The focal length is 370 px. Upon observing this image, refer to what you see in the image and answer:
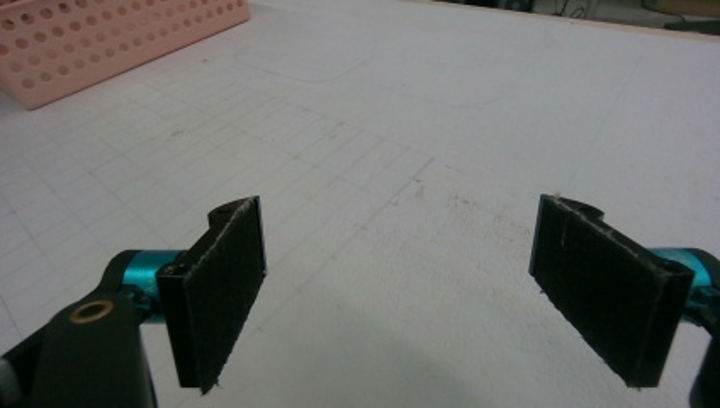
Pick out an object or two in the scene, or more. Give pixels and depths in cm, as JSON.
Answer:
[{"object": "pink basket", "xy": [102, 43], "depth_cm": 36.7}, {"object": "white gridded mat", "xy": [399, 170], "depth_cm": 22.6}]

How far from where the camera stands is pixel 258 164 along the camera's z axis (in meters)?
0.24

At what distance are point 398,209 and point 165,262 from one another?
13.9cm

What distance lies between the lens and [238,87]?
33.1cm

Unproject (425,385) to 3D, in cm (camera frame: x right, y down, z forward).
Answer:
(2.4, 6.7, 13.6)

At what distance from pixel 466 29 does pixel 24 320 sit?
409 millimetres

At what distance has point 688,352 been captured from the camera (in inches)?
5.36

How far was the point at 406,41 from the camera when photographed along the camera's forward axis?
0.37 metres

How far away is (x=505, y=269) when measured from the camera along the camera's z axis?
169mm

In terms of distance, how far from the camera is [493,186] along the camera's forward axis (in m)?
0.21

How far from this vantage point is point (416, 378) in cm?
13.8

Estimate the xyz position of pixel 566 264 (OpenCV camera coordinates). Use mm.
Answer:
(48, 14, 86)

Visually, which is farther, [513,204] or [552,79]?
[552,79]

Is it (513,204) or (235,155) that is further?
(235,155)

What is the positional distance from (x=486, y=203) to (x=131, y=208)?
21.0cm

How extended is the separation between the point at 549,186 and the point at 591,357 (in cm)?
9.7

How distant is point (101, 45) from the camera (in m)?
0.37

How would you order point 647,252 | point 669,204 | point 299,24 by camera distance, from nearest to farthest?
point 647,252, point 669,204, point 299,24
